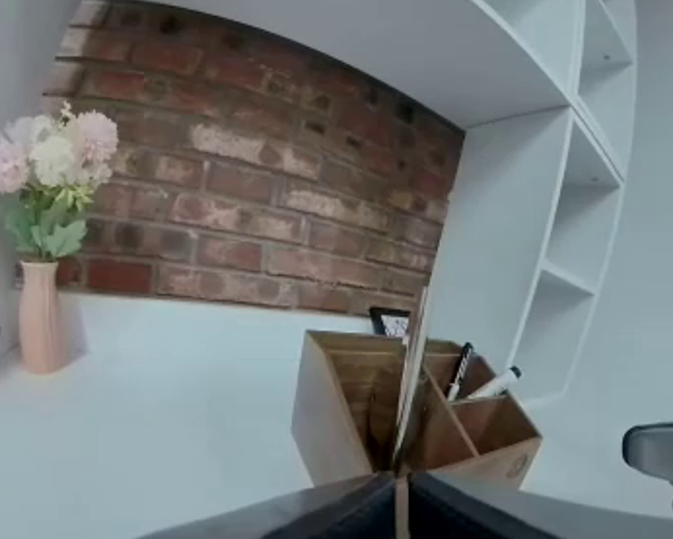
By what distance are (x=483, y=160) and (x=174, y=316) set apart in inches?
22.89

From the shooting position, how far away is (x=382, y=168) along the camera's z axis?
59.3 cm

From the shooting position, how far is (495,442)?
0.24 metres

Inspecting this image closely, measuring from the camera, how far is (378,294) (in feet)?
2.07

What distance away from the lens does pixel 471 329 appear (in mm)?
452

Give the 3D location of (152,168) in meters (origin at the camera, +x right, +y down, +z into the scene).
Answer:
(-0.293, -0.167, 0.451)

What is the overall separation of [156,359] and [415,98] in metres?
0.59

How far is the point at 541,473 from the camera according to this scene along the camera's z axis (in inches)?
10.17

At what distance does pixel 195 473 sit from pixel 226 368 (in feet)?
0.61

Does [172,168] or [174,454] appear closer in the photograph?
[174,454]

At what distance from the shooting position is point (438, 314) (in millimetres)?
534

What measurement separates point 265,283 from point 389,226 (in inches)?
10.88

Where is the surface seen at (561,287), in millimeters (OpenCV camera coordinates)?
(493, 20, 536)

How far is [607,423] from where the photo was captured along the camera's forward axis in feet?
1.27

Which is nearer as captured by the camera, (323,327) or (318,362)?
(318,362)

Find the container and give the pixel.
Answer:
[356,411]

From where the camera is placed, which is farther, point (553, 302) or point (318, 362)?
point (553, 302)

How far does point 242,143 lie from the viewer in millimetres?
495
